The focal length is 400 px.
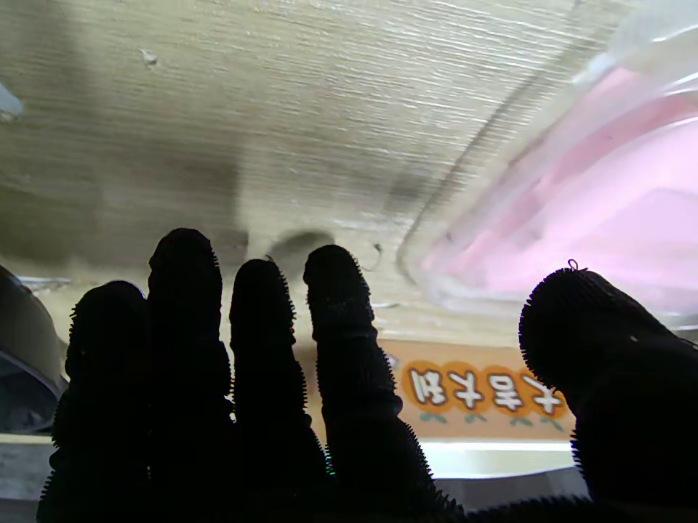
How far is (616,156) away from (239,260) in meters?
0.122

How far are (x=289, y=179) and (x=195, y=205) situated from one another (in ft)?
0.104

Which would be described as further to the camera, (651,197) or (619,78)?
(651,197)

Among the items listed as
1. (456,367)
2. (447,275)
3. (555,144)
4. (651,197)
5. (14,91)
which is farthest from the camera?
(456,367)

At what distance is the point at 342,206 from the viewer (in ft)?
0.417

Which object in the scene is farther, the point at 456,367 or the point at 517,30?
the point at 456,367

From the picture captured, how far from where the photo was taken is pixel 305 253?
0.481 ft

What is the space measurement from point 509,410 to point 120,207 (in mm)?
207

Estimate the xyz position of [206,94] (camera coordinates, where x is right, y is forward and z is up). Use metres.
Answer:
(-0.033, 0.090, 0.039)

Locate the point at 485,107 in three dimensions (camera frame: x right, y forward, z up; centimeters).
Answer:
(3.3, 10.2, 3.8)

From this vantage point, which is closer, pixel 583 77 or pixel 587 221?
pixel 583 77

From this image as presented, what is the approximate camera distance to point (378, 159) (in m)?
0.112

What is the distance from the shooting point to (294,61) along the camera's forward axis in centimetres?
8.6

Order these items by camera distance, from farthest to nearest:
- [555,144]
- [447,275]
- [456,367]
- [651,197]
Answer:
[456,367] > [447,275] > [651,197] > [555,144]

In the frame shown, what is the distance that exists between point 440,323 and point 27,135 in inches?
7.19

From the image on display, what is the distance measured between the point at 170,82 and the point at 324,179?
4.8cm

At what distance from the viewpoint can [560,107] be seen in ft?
0.343

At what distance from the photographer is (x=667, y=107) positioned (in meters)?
0.108

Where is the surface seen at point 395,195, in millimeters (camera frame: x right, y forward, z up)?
(14, 125, 20)

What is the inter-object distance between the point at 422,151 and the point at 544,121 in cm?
3.0

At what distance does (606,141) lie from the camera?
0.116 m

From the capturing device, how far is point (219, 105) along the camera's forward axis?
0.304 ft

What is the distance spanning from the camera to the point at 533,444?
0.211 metres
